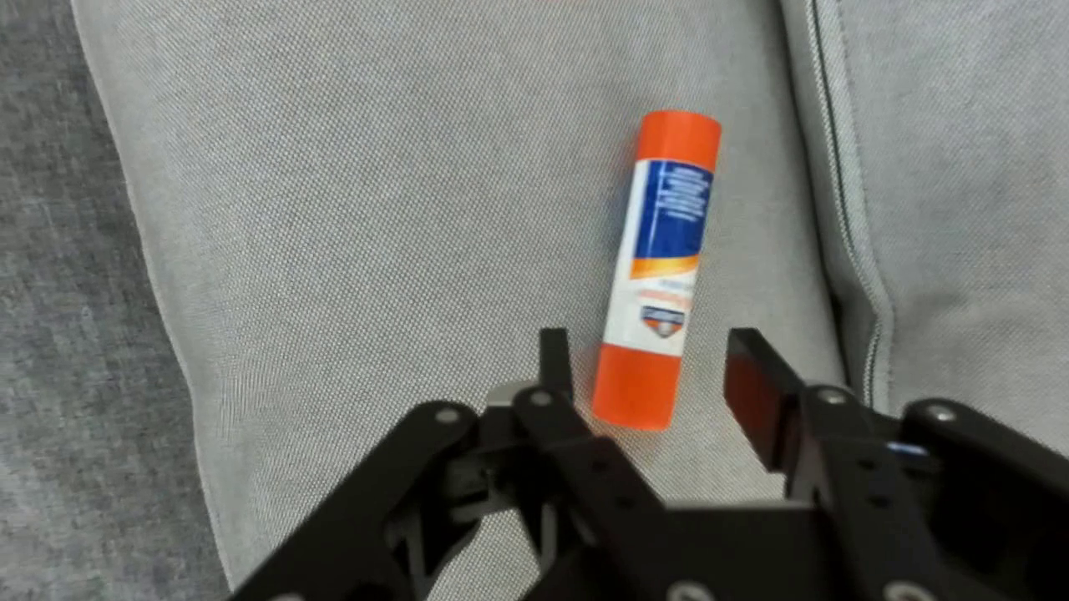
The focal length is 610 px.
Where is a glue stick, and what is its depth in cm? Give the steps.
Position in the image: (647, 322)
Edge pixels: (617, 262), (695, 276)
Apparent size = sqrt((695 - 617)^2 + (276 - 262)^2) = 79 px
Real size ≈ 2.6 cm
Depth = focal length * real size / apparent size = 610 * 2.6 / 79 = 20.1 cm
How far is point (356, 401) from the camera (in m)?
0.21
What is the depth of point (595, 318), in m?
0.22
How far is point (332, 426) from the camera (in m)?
0.21
